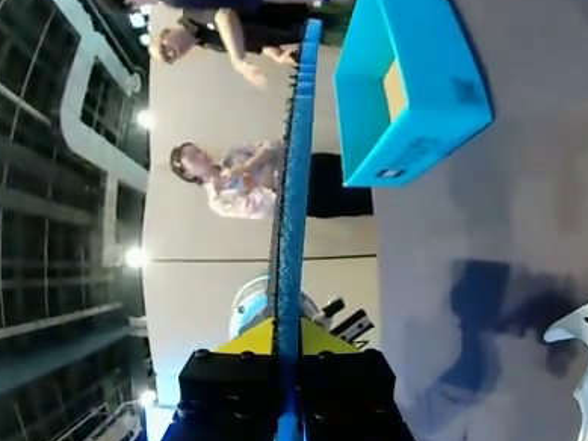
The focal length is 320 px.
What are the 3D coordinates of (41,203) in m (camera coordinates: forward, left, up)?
(3.654, 3.769, 0.203)

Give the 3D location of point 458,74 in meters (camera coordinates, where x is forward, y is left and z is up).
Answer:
(0.370, -0.234, 0.202)

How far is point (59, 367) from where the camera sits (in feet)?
11.727

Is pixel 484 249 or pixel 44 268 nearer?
pixel 484 249

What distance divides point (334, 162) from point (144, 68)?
215.99 inches

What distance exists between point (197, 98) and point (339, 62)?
146.2 centimetres

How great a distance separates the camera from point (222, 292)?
6.144 ft

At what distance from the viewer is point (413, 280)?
673mm

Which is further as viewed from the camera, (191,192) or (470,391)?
(191,192)

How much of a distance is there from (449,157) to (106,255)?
6038 millimetres

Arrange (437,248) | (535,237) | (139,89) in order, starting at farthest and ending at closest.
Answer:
(139,89) > (437,248) > (535,237)

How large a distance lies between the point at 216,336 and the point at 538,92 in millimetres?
1976

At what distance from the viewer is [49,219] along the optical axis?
12.607 feet

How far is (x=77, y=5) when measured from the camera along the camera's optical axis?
3369 millimetres

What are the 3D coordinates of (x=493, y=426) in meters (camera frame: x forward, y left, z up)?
(0.331, -0.298, -0.314)

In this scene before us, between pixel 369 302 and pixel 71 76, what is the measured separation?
5094 mm

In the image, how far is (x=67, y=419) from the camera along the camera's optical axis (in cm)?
359.3

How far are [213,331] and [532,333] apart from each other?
1844 millimetres

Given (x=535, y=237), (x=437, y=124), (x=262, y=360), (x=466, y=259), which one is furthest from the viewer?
(x=466, y=259)

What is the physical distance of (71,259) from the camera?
4.349 metres

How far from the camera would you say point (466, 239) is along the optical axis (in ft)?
1.529

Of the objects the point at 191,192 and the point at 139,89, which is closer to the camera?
the point at 191,192

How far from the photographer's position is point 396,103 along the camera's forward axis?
2.293 feet
